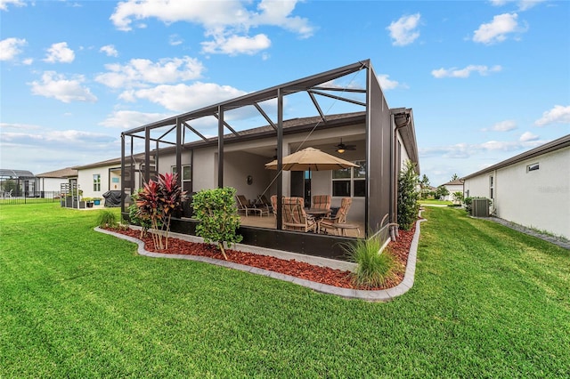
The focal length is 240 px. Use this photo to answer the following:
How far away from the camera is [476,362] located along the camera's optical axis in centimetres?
221

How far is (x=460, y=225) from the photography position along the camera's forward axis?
10266mm

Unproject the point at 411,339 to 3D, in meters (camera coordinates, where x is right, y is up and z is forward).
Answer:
(1.31, -1.56, 2.53)

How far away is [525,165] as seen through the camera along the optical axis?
32.7 feet

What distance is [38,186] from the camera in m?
36.8

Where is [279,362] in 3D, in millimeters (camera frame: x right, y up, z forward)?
(-53, -1575, 2213)

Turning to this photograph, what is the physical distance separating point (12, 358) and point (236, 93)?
15844mm

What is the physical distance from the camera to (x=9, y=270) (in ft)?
15.3

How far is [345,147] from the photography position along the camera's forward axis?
27.5 ft

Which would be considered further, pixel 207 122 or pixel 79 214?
pixel 79 214

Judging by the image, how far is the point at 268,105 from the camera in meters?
6.85

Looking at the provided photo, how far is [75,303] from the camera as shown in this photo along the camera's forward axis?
333 centimetres

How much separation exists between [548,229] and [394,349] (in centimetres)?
961

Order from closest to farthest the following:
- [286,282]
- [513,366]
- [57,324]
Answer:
[513,366] → [57,324] → [286,282]

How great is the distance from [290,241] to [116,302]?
3.01 m

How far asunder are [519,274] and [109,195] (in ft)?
71.2

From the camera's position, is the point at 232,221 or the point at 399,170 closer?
the point at 232,221

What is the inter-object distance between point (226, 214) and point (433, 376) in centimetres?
423

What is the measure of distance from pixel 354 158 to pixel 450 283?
6.07 metres

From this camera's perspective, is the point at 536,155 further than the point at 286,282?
Yes

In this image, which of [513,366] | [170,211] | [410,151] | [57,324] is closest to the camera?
[513,366]

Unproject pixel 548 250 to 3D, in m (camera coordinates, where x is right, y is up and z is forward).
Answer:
(6.58, -1.52, 6.08)

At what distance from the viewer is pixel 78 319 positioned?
2.92m
